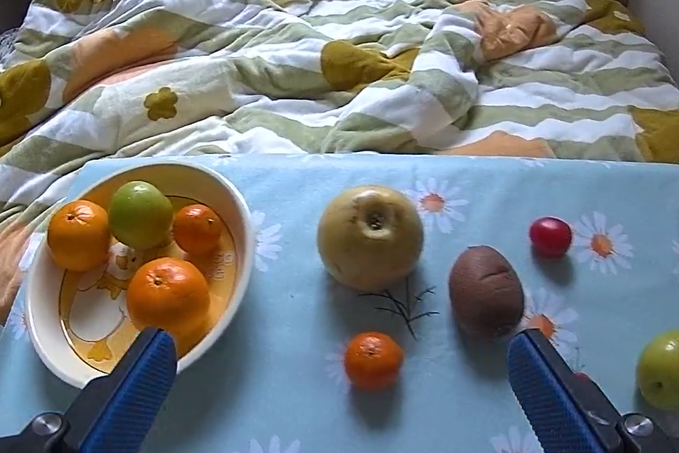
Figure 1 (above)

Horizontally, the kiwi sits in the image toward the right.
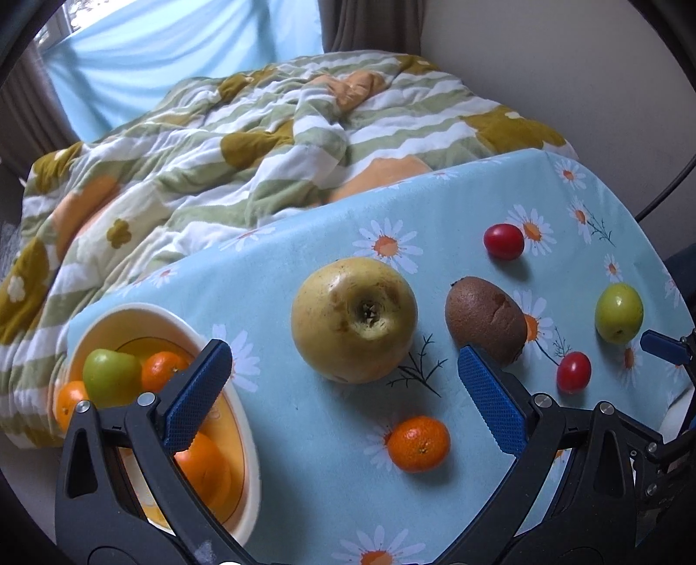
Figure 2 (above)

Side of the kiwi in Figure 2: right.
